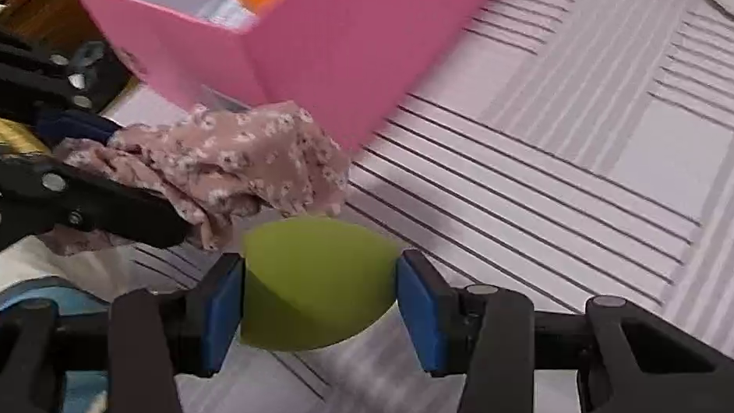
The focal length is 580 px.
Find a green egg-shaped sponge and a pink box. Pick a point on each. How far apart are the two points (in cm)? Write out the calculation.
Green egg-shaped sponge: at (319, 284), depth ≈ 13.9 cm
Pink box: at (354, 34), depth ≈ 28.0 cm
Gap in the image plane ≈ 8.7 cm
Depth gap = 28.0 − 13.9 = 14.1 cm
Total distance = √(gap in the image plane² + depth gap²) = √(8.7² + 14.1²) = 16.6 cm
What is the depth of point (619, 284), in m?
0.214
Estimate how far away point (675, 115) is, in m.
0.254
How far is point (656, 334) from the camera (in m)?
0.076
